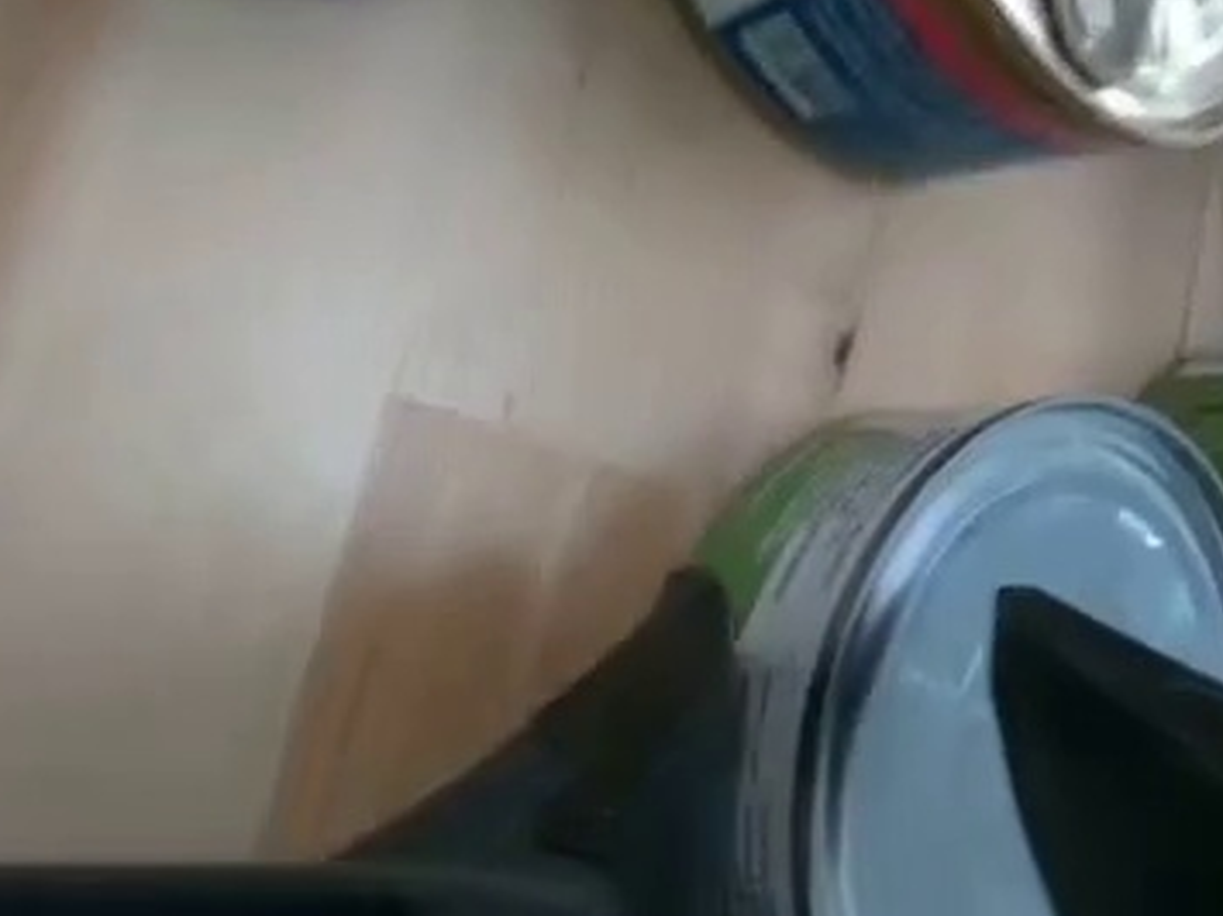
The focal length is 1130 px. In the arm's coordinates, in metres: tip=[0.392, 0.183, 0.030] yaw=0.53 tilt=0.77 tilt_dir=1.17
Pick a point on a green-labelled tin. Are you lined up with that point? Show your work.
Green-labelled tin: at (928, 728)
Where the gripper would land if lowered vertically: (876, 633)
Gap right in the picture ~ 0.007 m
Gap up in the picture ~ -0.010 m
Picture right, in the arm's axes = (cos(yaw), sin(yaw)) = (cos(0.53), sin(0.53)) = (0.863, 0.506)
Picture up, in the arm's axes = (-sin(yaw), cos(yaw)) = (-0.506, 0.863)
Move = gap right * picture right + gap up * picture up = 0.007 * (0.863, 0.506) + (-0.010) * (-0.506, 0.863) = (0.011, -0.005) m
New position = tip + move = (0.392, 0.183) + (0.011, -0.005) = (0.403, 0.178) m
Distance to move = sqrt(0.011**2 + (-0.005)**2) = 0.012 m
Lined up (within 0.02 m)? 0.012 < 0.02, so yes
